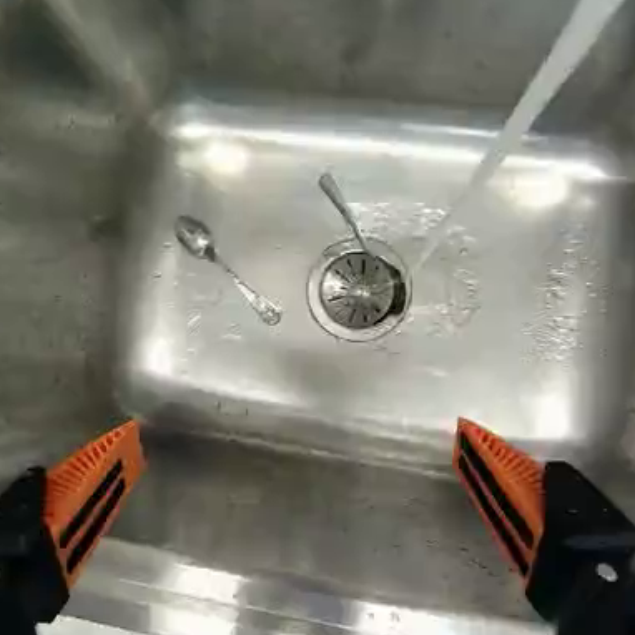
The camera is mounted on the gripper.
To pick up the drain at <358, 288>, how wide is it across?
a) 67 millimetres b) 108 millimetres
b
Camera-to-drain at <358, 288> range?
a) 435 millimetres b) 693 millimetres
a
